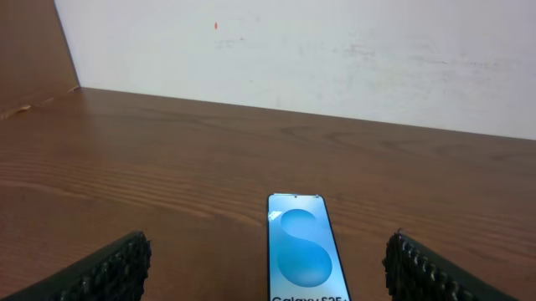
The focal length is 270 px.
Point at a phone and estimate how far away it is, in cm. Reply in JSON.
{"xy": [306, 274], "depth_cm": 26.6}
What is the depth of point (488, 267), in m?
0.29
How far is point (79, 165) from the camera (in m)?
0.40
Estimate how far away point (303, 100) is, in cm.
60.8
